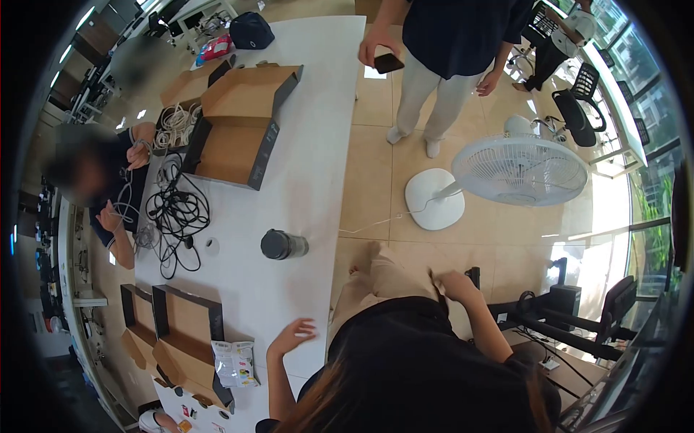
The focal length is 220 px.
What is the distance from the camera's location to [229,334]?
604 millimetres

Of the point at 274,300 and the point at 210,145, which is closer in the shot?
the point at 274,300

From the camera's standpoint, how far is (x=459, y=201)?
52.72 inches

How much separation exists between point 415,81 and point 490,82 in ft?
1.187

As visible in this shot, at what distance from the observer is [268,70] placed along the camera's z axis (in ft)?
2.410

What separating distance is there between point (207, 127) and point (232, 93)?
17.6 cm

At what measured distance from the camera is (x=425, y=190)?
52.27 inches

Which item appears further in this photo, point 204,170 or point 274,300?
point 204,170

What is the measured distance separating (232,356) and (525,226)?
1955 mm

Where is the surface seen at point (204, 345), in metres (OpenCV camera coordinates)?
(-0.558, 0.495, 0.595)

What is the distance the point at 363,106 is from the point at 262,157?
1.260 meters

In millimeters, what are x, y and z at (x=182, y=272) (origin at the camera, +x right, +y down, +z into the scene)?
(-633, 216, 635)

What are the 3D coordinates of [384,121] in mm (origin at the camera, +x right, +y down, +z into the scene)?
(241, -690, 1507)

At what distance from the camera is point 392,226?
1372 mm

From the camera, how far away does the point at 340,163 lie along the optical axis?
0.661m

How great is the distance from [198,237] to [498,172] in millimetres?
980

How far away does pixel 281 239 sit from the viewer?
0.435m

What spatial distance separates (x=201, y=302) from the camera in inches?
24.80

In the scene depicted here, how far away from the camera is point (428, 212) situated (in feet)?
4.438

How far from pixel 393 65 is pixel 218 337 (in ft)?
3.263
